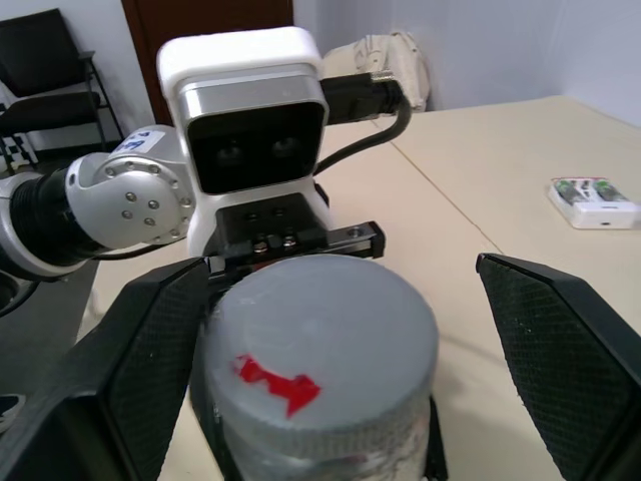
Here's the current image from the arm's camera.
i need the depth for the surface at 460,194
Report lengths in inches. 19.2 in or so.
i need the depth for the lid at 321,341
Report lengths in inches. 3.0 in or so.
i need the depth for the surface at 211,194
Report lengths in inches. 5.6 in or so.
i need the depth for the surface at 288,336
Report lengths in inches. 3.0 in or so.
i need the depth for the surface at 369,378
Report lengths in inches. 2.7 in or so.
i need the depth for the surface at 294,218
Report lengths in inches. 5.5 in or so.
